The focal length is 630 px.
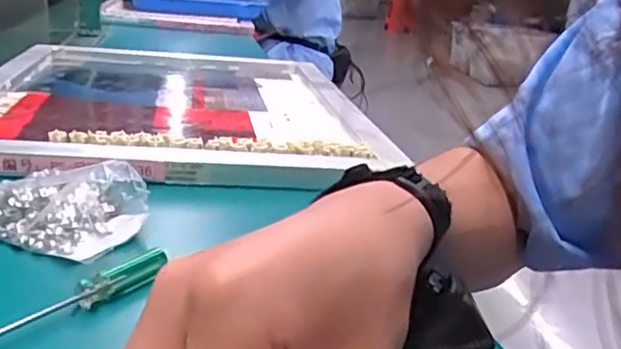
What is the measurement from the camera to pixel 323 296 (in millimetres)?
193

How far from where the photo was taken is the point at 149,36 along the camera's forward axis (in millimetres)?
1261

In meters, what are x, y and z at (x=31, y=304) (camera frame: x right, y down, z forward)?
(-0.143, 0.067, 0.317)

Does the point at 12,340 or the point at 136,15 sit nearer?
the point at 12,340

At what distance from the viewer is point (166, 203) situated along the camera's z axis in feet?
1.589

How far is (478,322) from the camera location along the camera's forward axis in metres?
0.268

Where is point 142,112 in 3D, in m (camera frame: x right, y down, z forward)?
(-0.178, -0.066, 0.662)

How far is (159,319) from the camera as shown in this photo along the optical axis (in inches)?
7.29

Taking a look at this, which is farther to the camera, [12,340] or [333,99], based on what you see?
[333,99]

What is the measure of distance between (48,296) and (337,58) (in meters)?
1.668

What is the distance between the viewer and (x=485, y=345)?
263 mm

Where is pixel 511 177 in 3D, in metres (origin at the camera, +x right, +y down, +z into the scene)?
(0.122, 0.002, 0.393)

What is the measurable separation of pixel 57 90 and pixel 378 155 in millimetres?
386

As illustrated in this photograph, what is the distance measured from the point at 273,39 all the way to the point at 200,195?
1.324 m

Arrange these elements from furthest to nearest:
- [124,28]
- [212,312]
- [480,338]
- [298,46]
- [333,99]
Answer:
[298,46], [124,28], [333,99], [480,338], [212,312]

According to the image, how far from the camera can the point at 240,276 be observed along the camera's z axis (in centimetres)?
17.7

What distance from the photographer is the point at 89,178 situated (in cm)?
43.3

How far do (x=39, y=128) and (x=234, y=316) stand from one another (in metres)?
0.465

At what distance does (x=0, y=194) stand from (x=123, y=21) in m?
0.942

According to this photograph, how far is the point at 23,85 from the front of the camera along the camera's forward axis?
2.271 ft

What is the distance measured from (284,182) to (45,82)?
371 millimetres

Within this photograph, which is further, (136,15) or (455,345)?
(136,15)

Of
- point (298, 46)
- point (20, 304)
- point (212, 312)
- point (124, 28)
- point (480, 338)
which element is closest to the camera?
point (212, 312)
